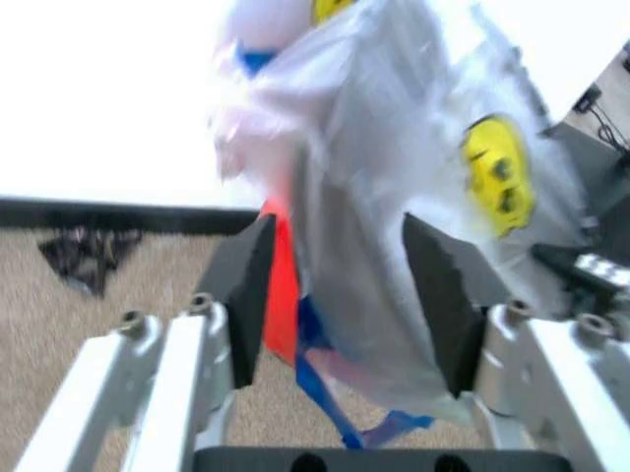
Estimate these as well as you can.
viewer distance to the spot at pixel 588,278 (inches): 9.3
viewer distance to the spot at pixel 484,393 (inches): 3.5
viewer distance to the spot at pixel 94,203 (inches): 18.5
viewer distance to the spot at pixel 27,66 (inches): 13.2
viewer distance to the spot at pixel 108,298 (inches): 18.8
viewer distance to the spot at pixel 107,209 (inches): 19.1
